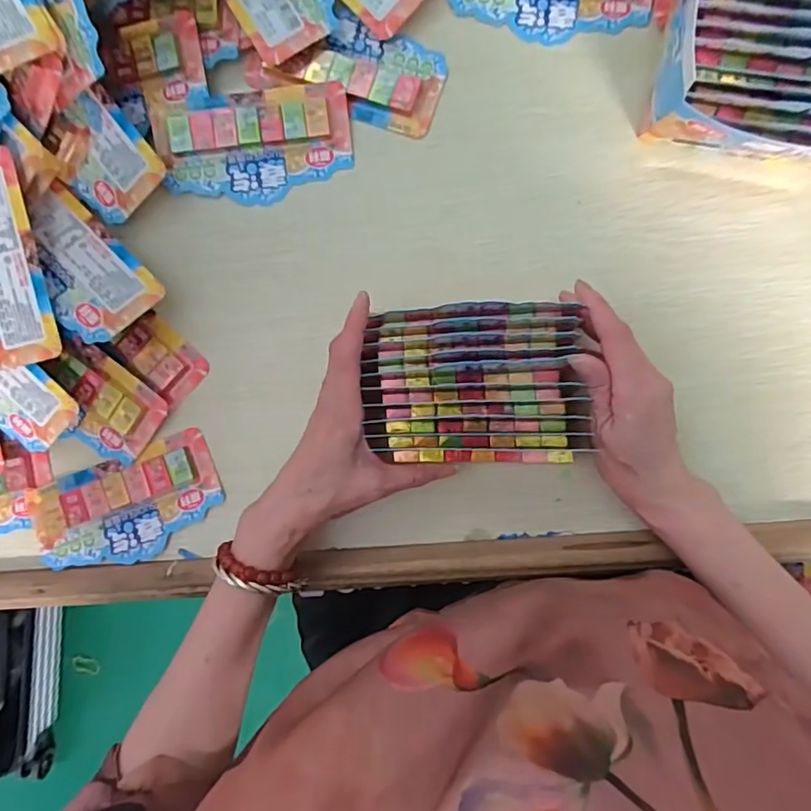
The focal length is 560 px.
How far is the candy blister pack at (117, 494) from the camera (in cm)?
42.7
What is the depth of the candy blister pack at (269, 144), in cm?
41.8
